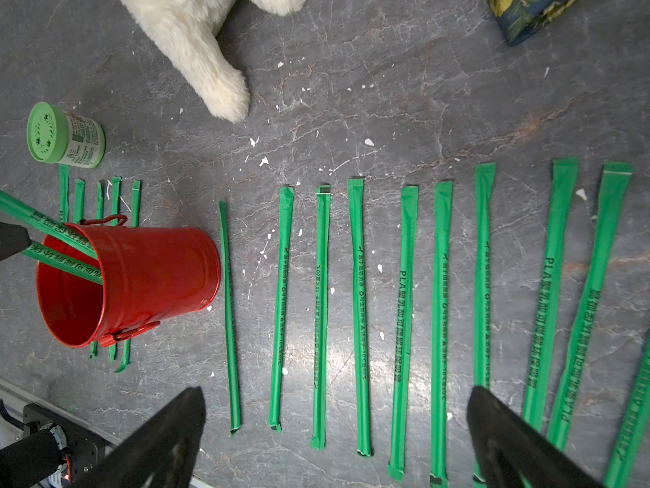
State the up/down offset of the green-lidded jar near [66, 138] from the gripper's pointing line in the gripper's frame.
Up 48 mm.
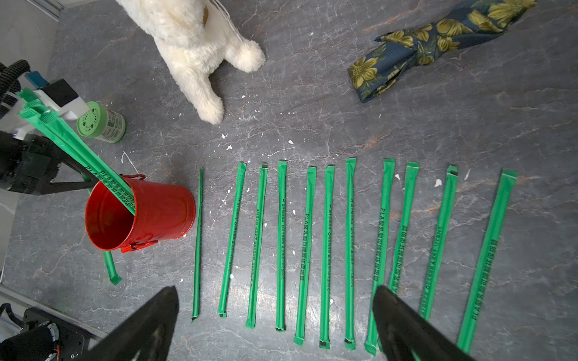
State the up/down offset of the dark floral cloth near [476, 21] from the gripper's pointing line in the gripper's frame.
Up 138 mm.
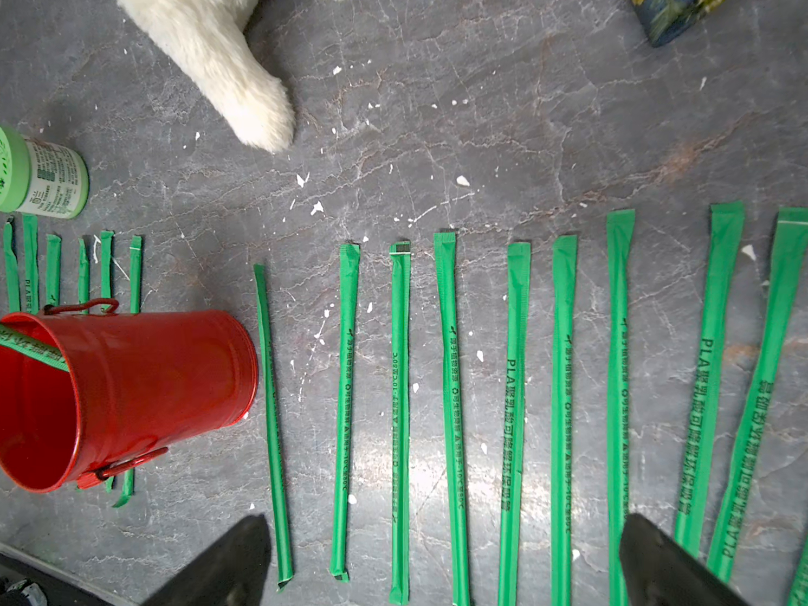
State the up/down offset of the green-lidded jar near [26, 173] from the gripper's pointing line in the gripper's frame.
Up 58 mm.
